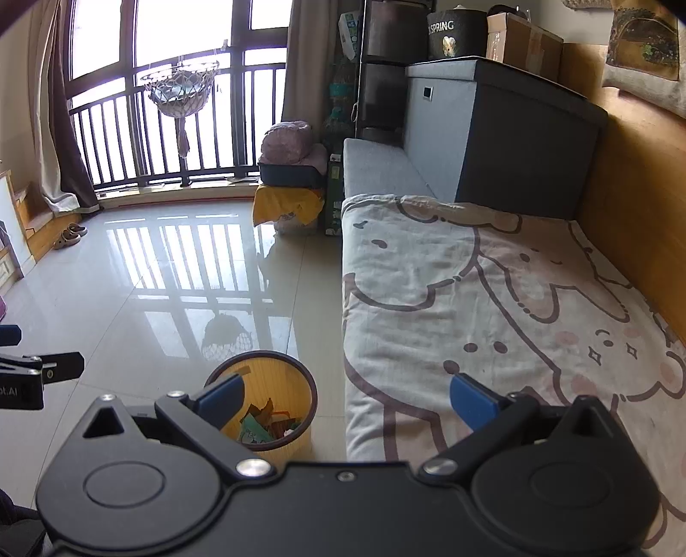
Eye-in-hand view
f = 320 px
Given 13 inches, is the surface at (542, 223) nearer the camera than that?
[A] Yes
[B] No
B
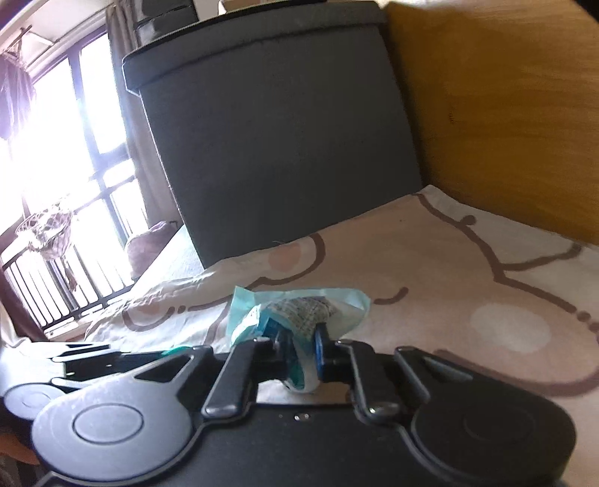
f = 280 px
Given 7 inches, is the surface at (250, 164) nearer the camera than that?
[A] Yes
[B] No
B
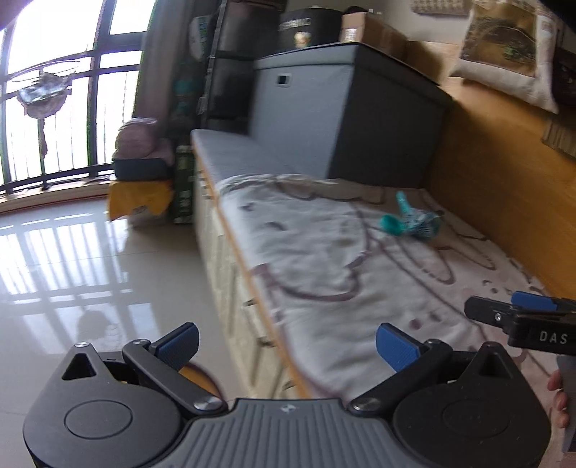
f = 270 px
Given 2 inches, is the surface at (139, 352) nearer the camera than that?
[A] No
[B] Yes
A
